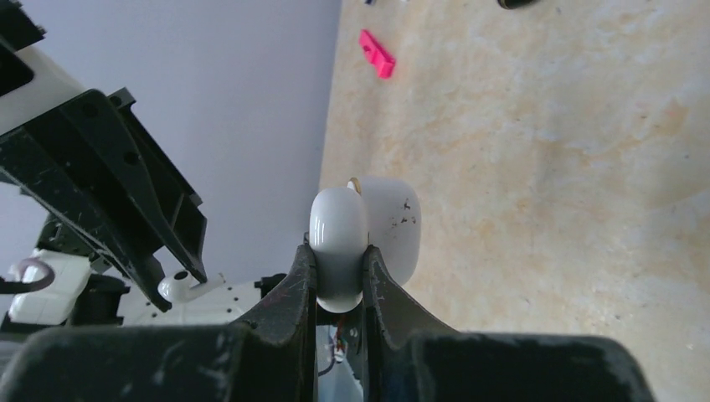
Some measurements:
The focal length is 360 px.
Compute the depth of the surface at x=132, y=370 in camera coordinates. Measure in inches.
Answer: about 1.2 inches
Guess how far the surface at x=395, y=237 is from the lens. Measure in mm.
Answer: about 152 millimetres
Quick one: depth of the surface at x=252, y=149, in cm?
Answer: about 82.6 centimetres
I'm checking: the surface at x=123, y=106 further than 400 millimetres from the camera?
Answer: no
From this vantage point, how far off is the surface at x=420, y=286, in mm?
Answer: about 425 millimetres
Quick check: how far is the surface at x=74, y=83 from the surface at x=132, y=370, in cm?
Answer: about 24.9 centimetres
